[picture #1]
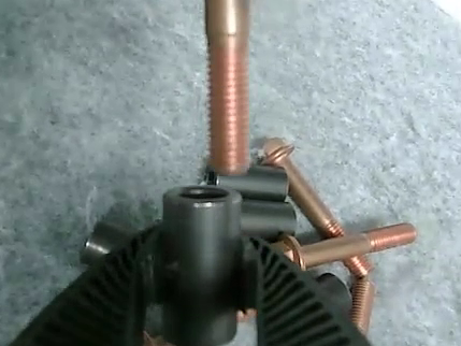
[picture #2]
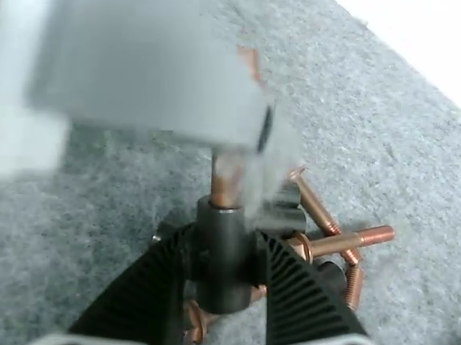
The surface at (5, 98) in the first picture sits 199mm from the camera.
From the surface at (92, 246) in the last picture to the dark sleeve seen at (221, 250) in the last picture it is 82mm.
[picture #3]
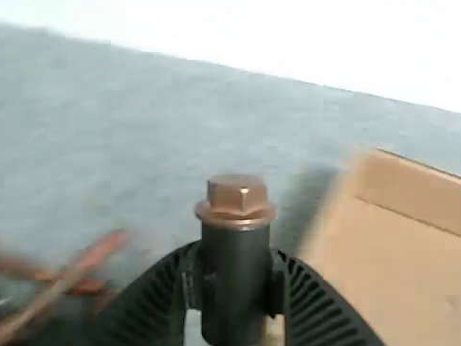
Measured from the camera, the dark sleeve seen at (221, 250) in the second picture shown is 113mm away.
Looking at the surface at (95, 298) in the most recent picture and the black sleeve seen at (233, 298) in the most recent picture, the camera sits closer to the black sleeve seen at (233, 298) in the most recent picture.
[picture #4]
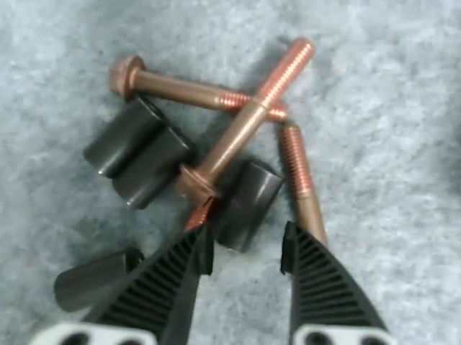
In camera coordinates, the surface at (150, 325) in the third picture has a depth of 89mm.
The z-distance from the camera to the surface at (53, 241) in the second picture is 163mm.
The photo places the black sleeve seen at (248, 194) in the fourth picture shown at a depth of 120mm.
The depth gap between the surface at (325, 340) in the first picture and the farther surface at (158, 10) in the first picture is 179mm.
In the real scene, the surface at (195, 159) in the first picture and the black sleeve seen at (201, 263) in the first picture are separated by 111mm, point to point.
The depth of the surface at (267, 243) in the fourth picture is 135mm.
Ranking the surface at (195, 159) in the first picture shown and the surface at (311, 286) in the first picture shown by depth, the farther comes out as the surface at (195, 159) in the first picture shown.
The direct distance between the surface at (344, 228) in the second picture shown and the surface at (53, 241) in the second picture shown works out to 164mm.
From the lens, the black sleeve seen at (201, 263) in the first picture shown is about 113mm away.
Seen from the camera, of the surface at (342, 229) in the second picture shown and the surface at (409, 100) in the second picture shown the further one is the surface at (409, 100) in the second picture shown.
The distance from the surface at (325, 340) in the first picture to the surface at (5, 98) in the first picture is 167mm.
